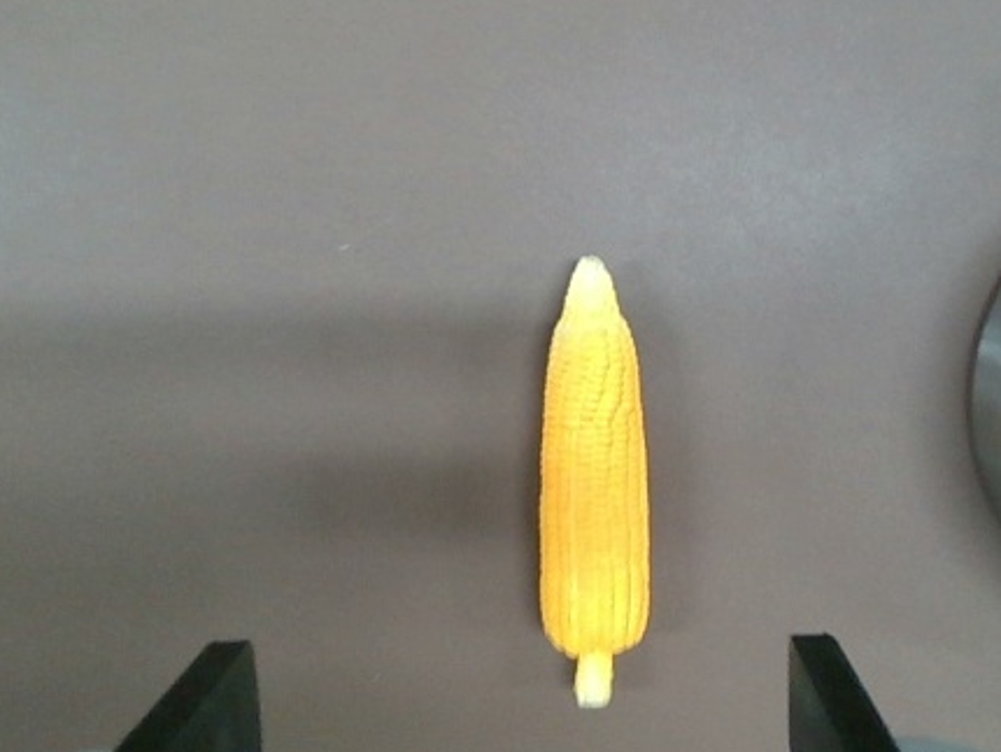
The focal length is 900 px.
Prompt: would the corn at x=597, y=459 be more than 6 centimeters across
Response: No.

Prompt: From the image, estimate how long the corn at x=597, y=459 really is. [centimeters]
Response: About 20.0 centimeters.

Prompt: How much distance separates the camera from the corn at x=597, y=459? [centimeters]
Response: About 37.8 centimeters.

